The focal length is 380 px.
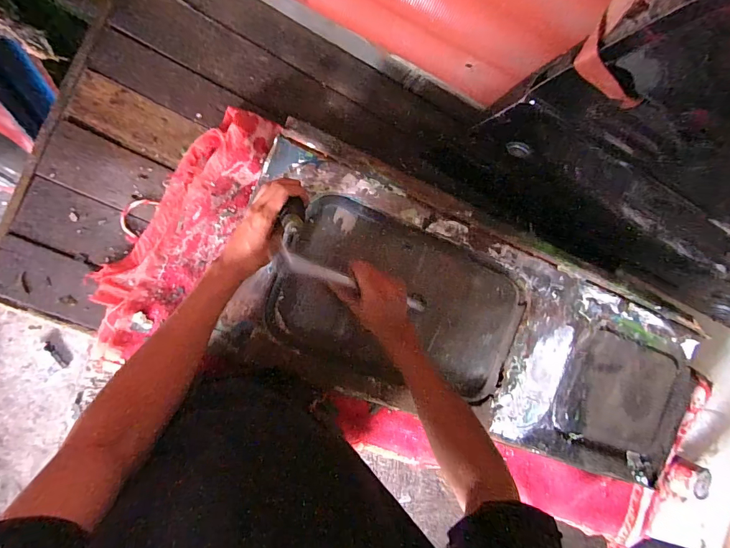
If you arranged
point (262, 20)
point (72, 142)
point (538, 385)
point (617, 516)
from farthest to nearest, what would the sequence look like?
point (617, 516) → point (538, 385) → point (262, 20) → point (72, 142)

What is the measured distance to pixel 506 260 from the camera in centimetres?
70.5

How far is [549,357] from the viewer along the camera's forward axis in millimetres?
746

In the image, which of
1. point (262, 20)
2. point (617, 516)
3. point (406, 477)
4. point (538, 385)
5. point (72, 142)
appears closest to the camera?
point (72, 142)

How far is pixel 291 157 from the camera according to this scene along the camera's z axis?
23.54 inches

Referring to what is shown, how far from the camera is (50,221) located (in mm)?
595

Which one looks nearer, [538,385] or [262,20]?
[262,20]

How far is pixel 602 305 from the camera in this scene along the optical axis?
76.8 cm

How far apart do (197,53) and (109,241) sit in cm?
34.2

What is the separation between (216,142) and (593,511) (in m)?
1.092

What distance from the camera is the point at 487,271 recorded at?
2.315 ft

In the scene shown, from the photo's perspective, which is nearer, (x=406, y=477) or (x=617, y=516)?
(x=617, y=516)

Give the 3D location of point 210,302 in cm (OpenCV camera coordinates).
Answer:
(-18.6, 3.4, 46.1)

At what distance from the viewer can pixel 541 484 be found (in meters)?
0.819

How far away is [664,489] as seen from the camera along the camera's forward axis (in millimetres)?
946

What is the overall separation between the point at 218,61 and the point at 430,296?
0.542m

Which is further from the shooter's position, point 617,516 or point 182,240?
point 617,516

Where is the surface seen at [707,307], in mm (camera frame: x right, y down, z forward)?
(725, 71, 812)

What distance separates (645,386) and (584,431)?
0.169 metres

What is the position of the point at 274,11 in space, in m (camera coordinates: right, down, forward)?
(-0.159, -0.458, 0.670)

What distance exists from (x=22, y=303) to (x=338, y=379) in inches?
19.78

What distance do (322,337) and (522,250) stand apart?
0.402 m

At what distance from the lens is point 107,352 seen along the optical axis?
606mm
